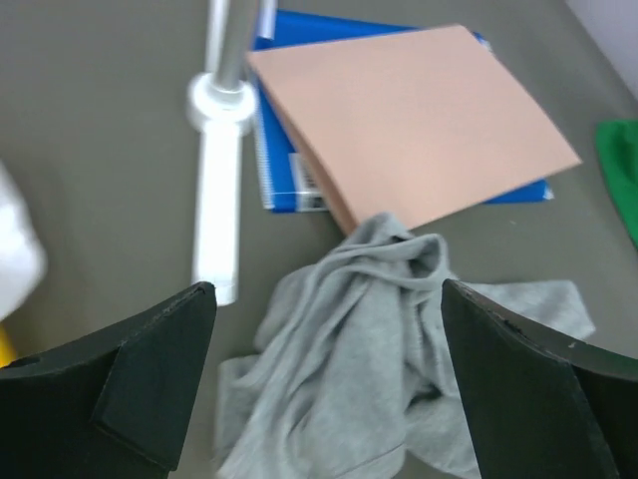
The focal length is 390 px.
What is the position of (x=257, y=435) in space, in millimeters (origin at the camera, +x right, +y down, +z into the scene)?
(-41, 120, 238)

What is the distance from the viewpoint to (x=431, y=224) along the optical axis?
15.33 inches

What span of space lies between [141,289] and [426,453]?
0.794ft

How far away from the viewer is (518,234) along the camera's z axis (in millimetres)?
417

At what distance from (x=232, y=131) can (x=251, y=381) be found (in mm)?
211

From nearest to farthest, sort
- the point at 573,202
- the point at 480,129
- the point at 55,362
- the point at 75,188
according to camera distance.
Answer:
the point at 55,362 → the point at 75,188 → the point at 480,129 → the point at 573,202

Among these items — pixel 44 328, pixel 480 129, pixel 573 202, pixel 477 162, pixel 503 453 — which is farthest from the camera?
pixel 573 202

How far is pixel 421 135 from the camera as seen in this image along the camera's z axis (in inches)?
15.22

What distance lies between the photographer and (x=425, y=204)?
1.132 ft

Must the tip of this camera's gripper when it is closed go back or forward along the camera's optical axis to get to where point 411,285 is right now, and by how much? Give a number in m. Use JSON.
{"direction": "forward", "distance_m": 0.094}

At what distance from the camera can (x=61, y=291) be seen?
0.909 ft

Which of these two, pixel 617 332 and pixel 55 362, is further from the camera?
pixel 617 332

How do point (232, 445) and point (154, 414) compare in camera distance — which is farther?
point (232, 445)

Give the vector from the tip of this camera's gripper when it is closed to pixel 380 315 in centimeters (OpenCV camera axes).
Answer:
(3.4, 2.8, 9.5)

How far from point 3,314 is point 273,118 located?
0.26 meters

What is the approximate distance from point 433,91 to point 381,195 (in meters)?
0.17

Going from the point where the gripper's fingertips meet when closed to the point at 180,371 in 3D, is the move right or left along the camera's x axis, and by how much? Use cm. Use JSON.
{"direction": "left", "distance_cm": 4.4}

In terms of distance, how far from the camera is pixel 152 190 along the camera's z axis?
1.061 feet

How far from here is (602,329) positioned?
1.309 ft

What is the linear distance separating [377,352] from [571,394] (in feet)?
0.57

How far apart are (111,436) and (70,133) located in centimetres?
32.2

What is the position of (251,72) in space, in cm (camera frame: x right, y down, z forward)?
(-7.2, -16.7, 38.6)

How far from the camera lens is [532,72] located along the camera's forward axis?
1.753ft

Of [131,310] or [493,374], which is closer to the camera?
[493,374]

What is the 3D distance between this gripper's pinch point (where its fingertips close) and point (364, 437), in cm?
11.9

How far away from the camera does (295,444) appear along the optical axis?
0.23 m

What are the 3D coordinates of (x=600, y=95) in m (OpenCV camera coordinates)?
(0.403, -0.211, 0.561)
